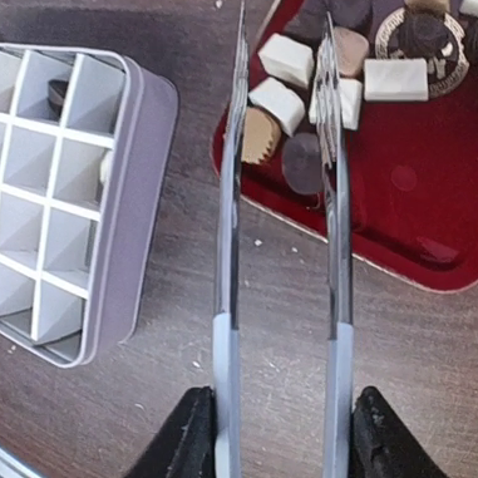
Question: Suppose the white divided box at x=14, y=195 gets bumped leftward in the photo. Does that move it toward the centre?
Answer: no

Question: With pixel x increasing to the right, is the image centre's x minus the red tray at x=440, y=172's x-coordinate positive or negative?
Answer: negative

